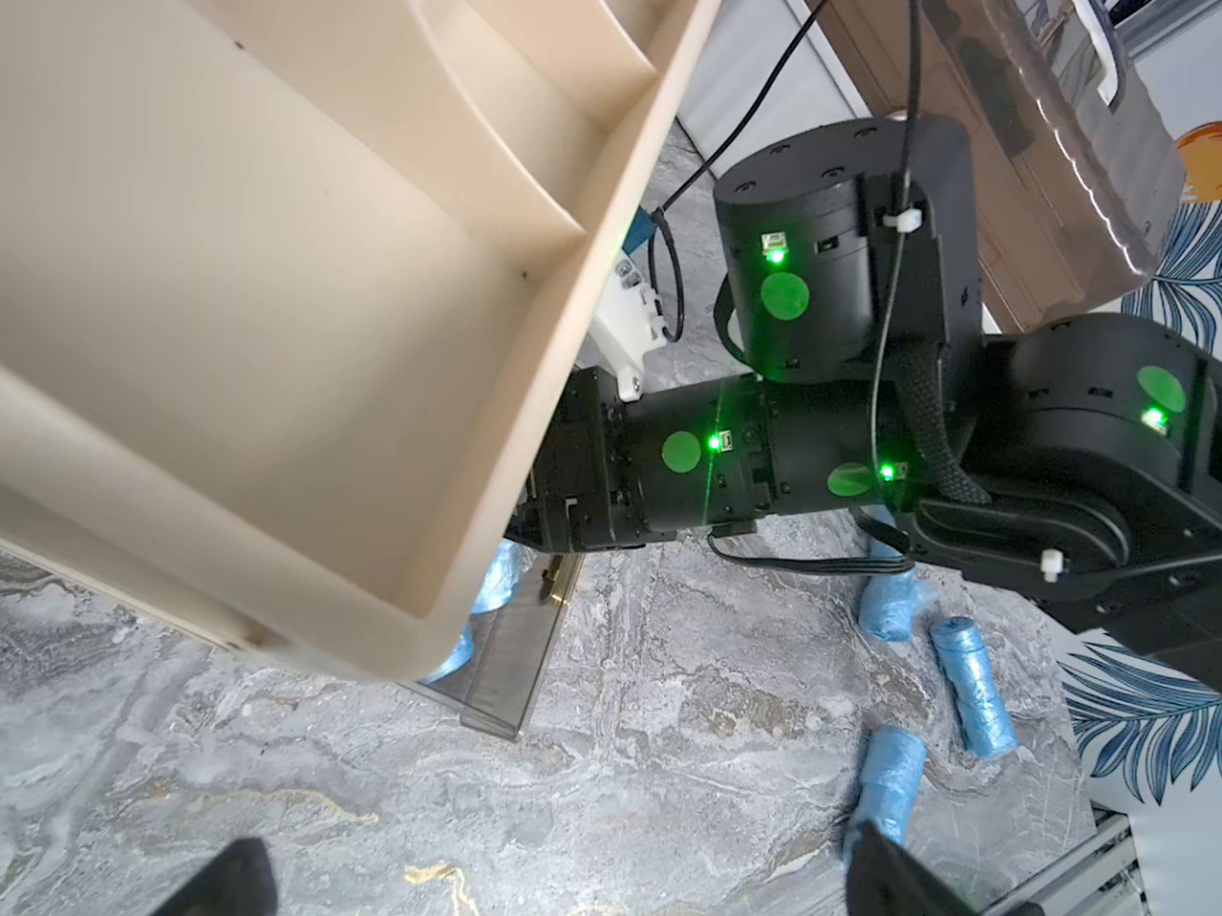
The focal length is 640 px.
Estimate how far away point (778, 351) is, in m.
0.216
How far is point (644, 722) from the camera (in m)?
0.417
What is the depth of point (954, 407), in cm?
20.3
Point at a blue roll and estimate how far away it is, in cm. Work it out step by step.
Location: (958, 641)
Endpoints: (951, 618), (995, 756)
Apparent size = √((995 - 951)² + (756 - 618)²) = 145 px
Physical size ≈ 12.0 cm
Distance from the camera = focal length × physical size / apparent size = 640 × 12.0 / 145 = 53.0 cm
